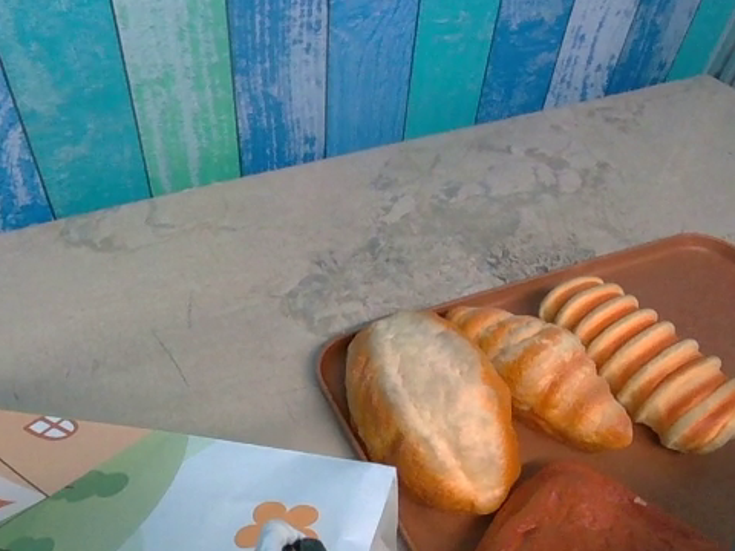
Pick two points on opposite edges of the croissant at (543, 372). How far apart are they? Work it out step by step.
Real span ≈ 11.0 cm
Endpoints: (499, 309), (598, 449)
Span in pixels = sqrt((598 - 499)^2 + (449 - 309)^2) = 171 px
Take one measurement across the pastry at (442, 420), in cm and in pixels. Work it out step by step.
Real span ≈ 13.1 cm
Endpoints: (354, 337), (511, 485)
Span in pixels = sqrt((511 - 354)^2 + (485 - 337)^2) = 216 px
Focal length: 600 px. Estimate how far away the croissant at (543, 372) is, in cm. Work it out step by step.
Depth = focal length * real span / span in pixels = 600 * 11.0 / 171 = 38.6 cm
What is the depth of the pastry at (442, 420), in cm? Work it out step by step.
Depth = focal length * real span / span in pixels = 600 * 13.1 / 216 = 36.4 cm
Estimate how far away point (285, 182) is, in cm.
58.5
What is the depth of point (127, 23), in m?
0.482
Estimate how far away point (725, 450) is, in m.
0.378
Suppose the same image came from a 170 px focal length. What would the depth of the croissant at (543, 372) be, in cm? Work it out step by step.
Depth = focal length * real span / span in pixels = 170 * 11.0 / 171 = 10.9 cm
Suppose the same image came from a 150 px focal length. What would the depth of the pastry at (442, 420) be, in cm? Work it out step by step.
Depth = focal length * real span / span in pixels = 150 * 13.1 / 216 = 9.1 cm
